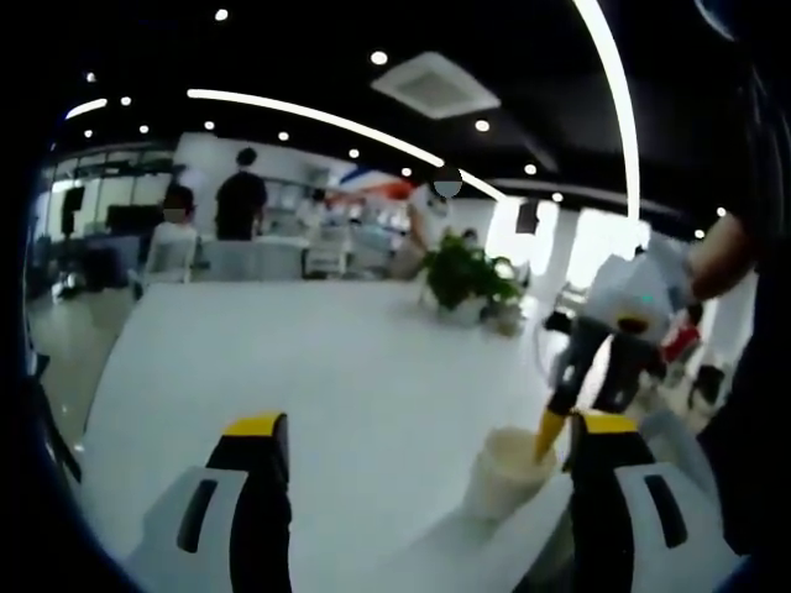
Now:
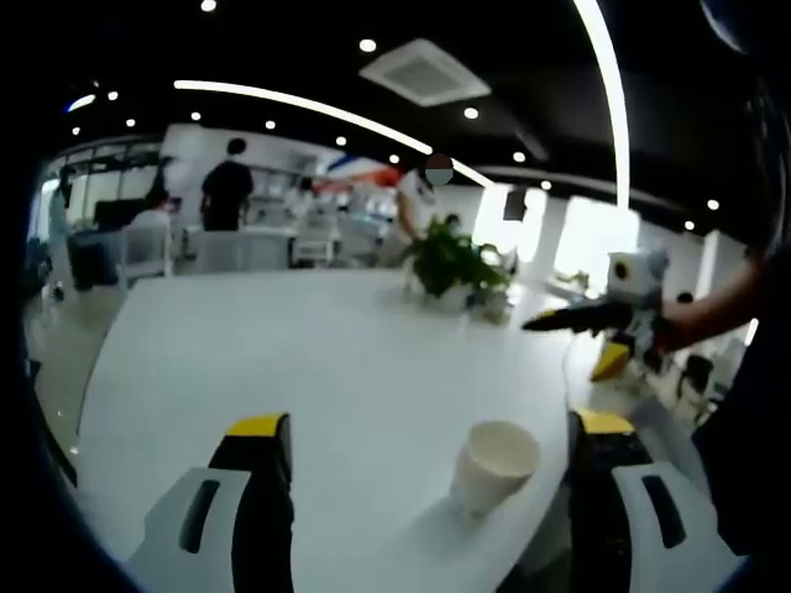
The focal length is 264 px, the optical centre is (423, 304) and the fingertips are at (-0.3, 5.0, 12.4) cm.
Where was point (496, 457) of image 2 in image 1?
[510, 463]
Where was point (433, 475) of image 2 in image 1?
[447, 483]
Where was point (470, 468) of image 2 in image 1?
[485, 476]
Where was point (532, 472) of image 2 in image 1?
[545, 478]
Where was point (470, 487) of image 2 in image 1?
[485, 495]
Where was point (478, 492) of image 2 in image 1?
[494, 499]
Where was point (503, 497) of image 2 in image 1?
[518, 504]
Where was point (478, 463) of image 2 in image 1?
[493, 470]
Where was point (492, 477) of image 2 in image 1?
[507, 483]
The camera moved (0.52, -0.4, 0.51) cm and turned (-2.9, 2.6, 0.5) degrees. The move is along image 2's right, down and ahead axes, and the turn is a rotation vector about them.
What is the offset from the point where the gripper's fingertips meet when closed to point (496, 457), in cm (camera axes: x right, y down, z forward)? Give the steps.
Same point in image 1: (510, 463)
Lens distortion: too large to triangulate
Depth by eye ≈ 18.9 cm
Right of the camera ≈ 6.2 cm
Down from the camera ≈ 13.0 cm
From the fingertips = (right, down, depth) − fingertips = (6.2, 13.0, 18.9) − (-0.3, 5.0, 12.4) = (6.5, 8.0, 6.5) cm
Between the fingers? no
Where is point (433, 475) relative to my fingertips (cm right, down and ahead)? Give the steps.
Same point in image 1: (447, 483)
Lens distortion: too large to triangulate
Depth by eye ≈ 26.9 cm
Right of the camera ≈ 1.2 cm
Down from the camera ≈ 20.6 cm
From the fingertips = (right, down, depth) − fingertips = (1.2, 20.6, 26.9) − (-0.3, 5.0, 12.4) = (1.5, 15.6, 14.5) cm
Between the fingers? no
